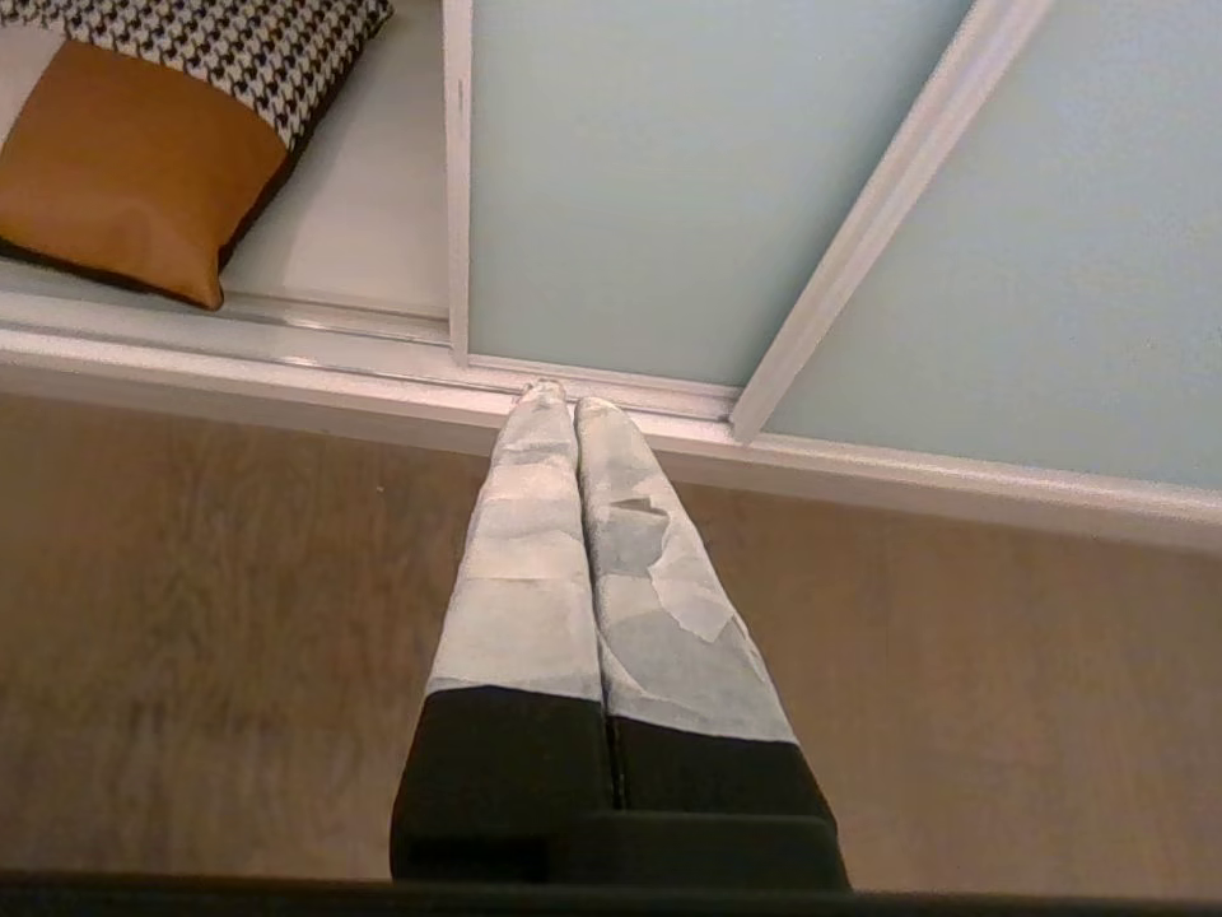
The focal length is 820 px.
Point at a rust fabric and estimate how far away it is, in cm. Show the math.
Pixel: (140, 161)
Endpoints: (14, 125), (244, 217)
Size in pixels = √((244 - 14)² + (217 - 125)²) = 248 px
Actual size ≈ 19.7 cm
Depth = focal length × actual size / size in pixels = 820 × 19.7 / 248 = 65.1 cm
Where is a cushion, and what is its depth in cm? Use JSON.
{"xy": [73, 131], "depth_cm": 66.0}
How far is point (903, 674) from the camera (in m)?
0.715
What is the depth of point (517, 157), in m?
0.510
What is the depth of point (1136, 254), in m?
0.482
